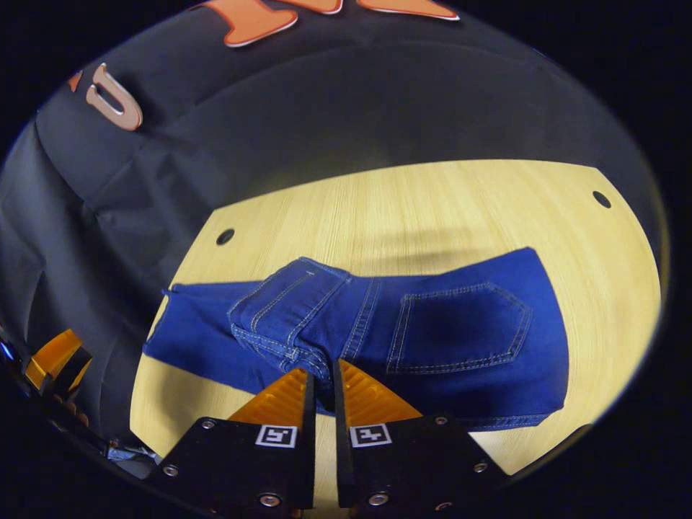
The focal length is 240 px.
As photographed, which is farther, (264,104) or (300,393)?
(264,104)

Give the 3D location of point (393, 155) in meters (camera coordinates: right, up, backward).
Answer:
(0.095, 0.224, -0.394)

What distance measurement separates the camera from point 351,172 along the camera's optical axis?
445 mm

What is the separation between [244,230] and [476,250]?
433mm

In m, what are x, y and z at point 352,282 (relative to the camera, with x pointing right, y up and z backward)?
(0.007, -0.030, -0.267)

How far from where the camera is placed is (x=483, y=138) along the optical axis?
12.38 inches

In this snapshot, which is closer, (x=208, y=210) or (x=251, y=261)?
(x=251, y=261)

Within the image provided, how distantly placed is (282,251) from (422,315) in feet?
0.83

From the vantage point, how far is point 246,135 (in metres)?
0.36

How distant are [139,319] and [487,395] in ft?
4.11

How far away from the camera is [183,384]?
0.25 metres

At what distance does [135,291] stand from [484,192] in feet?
4.00

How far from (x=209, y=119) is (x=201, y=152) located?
105 millimetres

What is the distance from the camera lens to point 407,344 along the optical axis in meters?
0.19

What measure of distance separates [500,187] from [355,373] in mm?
378

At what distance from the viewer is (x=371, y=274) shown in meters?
0.29

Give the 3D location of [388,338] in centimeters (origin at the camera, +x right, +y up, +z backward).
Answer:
(4.1, -8.3, -20.1)

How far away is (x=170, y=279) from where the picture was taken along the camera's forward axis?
0.70 meters

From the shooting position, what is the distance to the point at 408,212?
0.34 meters

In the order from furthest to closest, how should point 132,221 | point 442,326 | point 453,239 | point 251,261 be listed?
point 132,221 → point 251,261 → point 453,239 → point 442,326

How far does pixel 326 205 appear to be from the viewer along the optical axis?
41.1cm

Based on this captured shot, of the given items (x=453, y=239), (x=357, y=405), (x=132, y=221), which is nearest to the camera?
(x=357, y=405)
